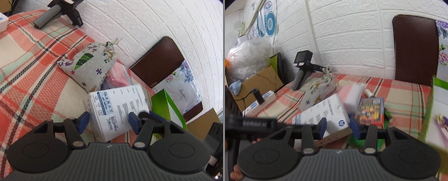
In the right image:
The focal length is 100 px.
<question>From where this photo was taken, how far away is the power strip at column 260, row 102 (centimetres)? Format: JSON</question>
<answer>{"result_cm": 31.4}</answer>
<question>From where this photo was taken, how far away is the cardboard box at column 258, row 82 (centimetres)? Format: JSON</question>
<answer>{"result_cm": 46.1}</answer>
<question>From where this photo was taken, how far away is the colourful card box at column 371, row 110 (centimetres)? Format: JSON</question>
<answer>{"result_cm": 20.9}</answer>
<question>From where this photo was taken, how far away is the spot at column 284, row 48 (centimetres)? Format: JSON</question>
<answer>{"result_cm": 60.3}</answer>
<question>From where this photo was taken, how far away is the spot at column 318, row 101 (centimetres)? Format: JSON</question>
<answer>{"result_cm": 24.3}</answer>
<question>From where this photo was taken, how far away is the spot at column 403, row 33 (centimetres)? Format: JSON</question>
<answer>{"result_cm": 24.8}</answer>
